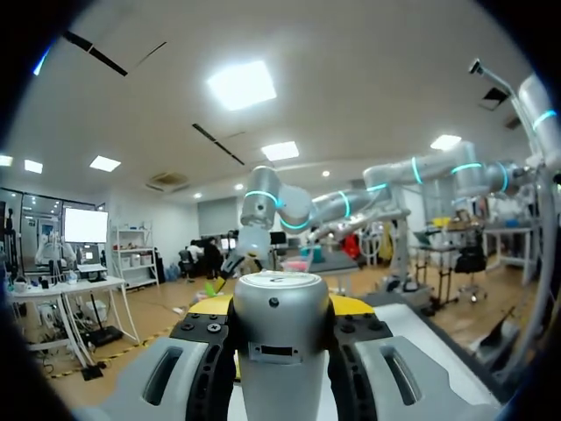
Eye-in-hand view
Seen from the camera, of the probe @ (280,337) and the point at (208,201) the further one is the point at (208,201).
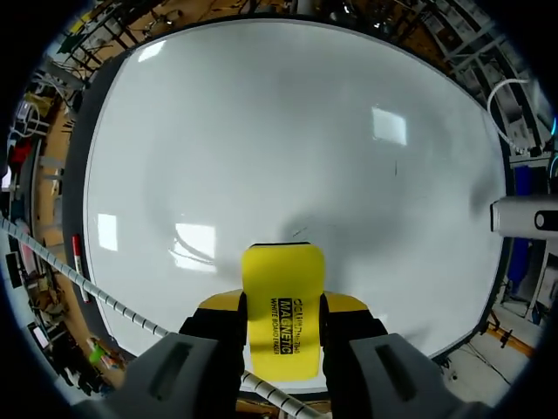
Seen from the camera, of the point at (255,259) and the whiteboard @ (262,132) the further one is the whiteboard @ (262,132).
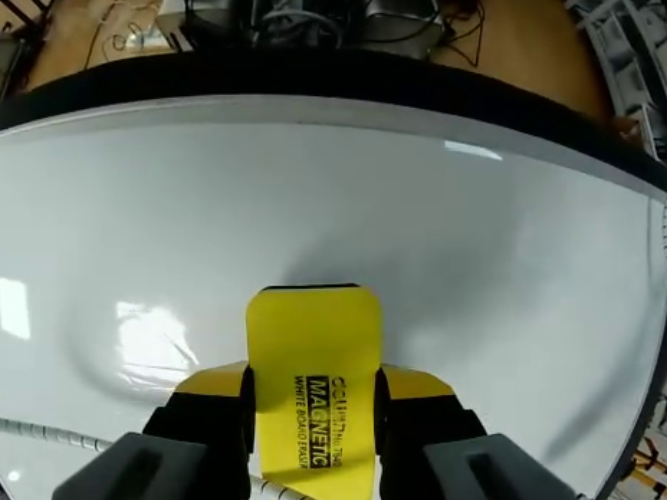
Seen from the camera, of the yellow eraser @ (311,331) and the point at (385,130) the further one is the point at (385,130).
